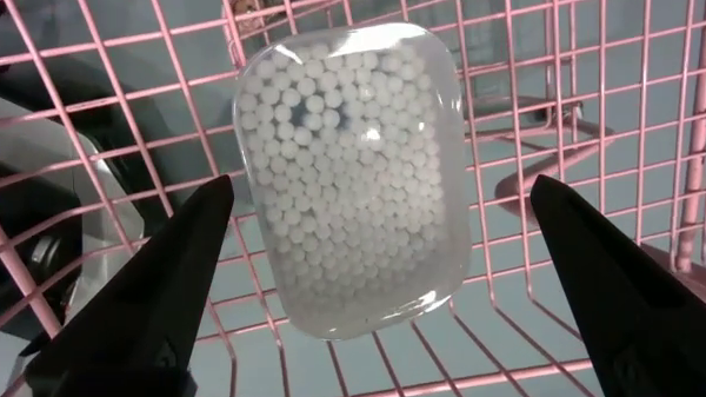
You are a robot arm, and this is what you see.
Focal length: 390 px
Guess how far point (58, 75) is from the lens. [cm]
73

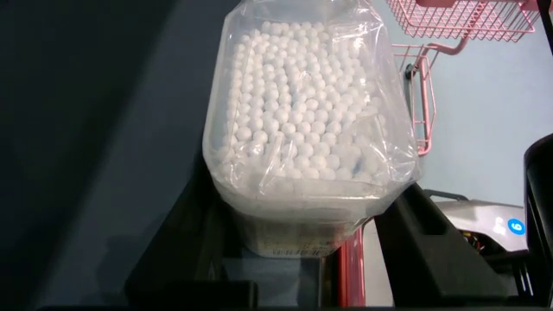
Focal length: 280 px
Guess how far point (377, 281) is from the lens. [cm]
15

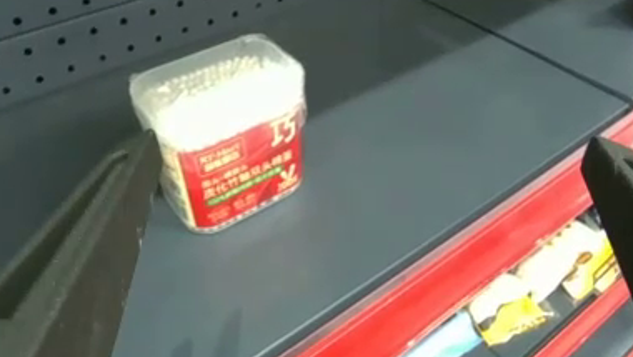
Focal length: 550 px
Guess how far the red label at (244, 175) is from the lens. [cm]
33

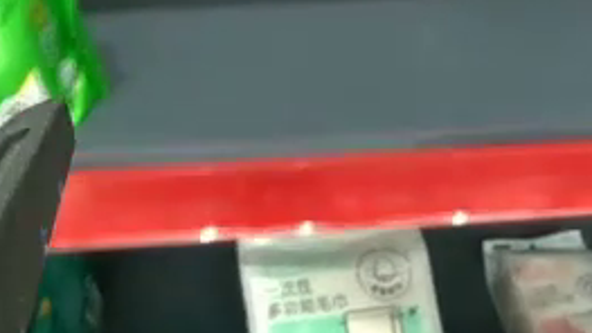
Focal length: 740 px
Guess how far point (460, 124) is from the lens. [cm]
38

